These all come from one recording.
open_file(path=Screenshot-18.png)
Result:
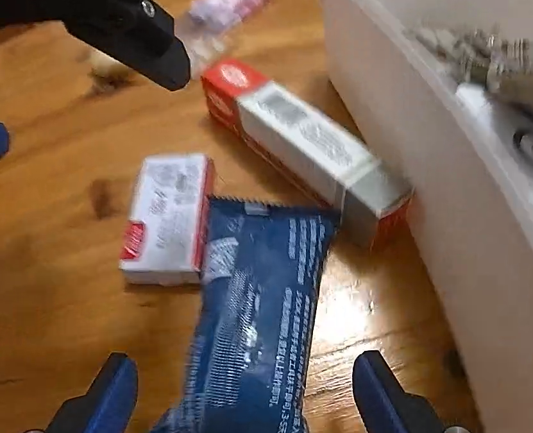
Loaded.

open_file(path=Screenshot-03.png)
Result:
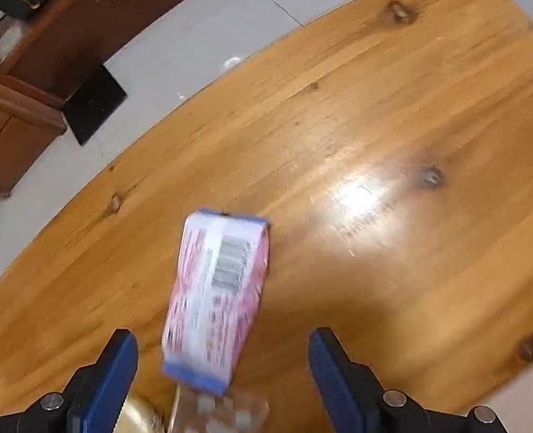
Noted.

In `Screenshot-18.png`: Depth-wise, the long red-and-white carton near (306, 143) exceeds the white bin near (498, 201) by 80 mm.
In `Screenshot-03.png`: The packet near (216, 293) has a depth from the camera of 161 mm.
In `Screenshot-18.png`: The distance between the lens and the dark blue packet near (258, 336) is 131 mm.
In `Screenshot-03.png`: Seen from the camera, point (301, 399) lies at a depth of 161 mm.
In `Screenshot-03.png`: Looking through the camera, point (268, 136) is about 187 mm away.
